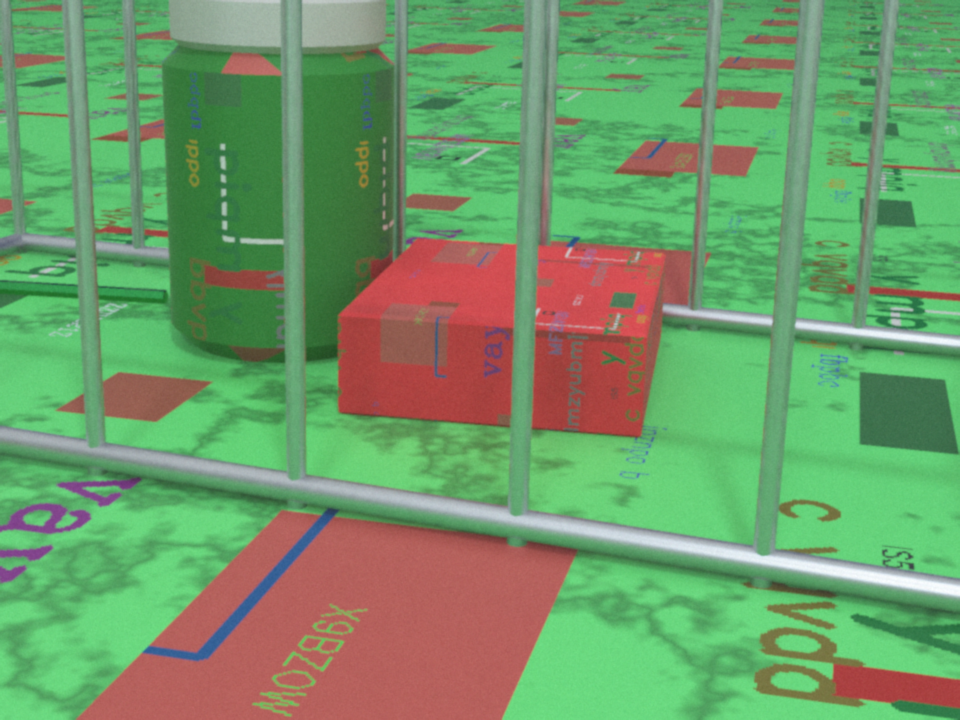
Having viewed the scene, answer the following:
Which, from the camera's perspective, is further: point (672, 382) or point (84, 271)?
point (672, 382)

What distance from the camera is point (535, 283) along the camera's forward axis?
0.279 m

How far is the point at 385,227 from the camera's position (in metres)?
0.414

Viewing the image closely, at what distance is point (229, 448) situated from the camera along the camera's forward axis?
1.125 ft

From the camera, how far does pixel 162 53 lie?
1.252 meters

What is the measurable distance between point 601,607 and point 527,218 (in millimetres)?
73

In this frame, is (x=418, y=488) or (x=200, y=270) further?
(x=200, y=270)

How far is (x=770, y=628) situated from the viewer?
263 millimetres

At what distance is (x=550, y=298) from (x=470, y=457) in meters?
0.057

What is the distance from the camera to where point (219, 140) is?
1.269 ft

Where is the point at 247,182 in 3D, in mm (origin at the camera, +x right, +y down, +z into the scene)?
(-61, -47, 388)

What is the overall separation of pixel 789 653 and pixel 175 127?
227 mm

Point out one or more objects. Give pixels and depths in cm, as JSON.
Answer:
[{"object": "box", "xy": [463, 332], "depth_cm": 35.6}]

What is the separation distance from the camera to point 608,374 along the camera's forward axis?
0.353 metres

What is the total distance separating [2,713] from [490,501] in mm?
119

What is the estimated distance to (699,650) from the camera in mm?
254

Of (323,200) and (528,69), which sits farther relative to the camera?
(323,200)

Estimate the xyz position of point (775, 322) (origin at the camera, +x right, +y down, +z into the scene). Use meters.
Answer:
(0.053, -0.007, 0.264)
